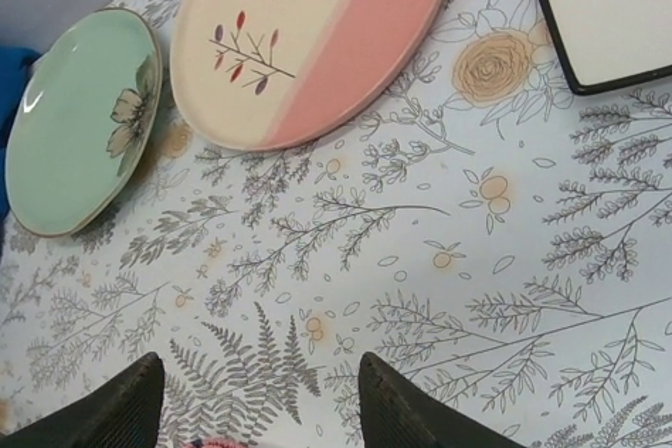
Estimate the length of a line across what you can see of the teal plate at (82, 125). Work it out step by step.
Actual size: about 19.6 cm
Edges: (34, 233), (132, 12)
Size in the image = sqrt((132 - 34)^2 + (233 - 12)^2) = 242 px
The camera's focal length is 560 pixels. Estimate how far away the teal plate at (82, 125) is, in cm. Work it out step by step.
Distance = focal length * actual size / size in the image = 560 * 19.6 / 242 = 45.4 cm
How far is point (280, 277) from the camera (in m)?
0.333
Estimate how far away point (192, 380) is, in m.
0.356
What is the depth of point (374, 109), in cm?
31.7
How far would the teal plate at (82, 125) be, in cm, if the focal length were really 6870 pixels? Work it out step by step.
Distance = focal length * actual size / size in the image = 6870 * 19.6 / 242 = 556.4 cm
